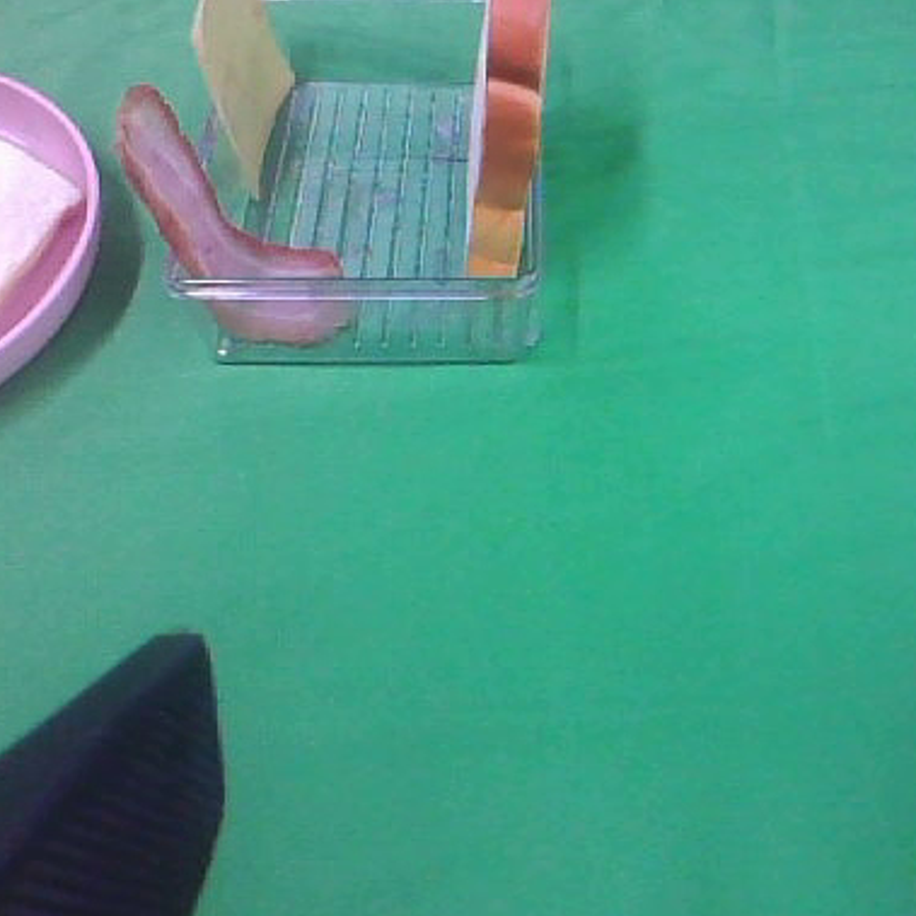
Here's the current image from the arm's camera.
Q: How much must you move, and which ways, to put your fingers on the bread slice seen at [513, 42]?
A: left 11 mm; up 37 mm; forward 313 mm
Q: Fingertips to the bacon strip seen at [160, 158]: how far?
A: 352 mm
